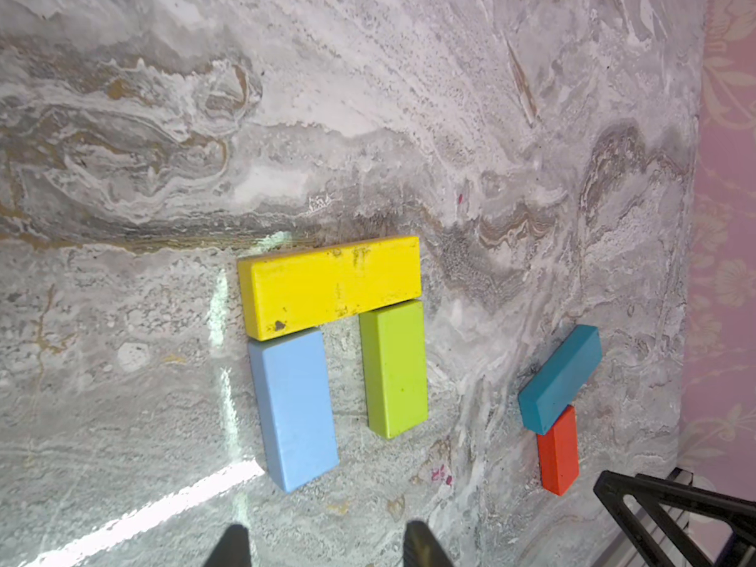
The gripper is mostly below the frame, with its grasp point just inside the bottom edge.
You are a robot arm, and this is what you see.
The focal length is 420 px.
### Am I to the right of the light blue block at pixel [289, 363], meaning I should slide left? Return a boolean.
True

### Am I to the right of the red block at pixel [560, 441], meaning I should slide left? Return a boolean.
False

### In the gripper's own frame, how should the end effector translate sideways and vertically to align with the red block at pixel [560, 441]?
171 mm right, 137 mm down.

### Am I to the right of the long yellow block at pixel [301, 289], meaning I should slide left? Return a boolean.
True

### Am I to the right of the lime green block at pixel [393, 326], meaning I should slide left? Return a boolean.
False

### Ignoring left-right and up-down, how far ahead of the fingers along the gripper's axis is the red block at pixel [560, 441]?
~172 mm.

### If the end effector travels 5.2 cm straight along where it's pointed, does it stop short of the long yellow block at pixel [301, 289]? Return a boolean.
True

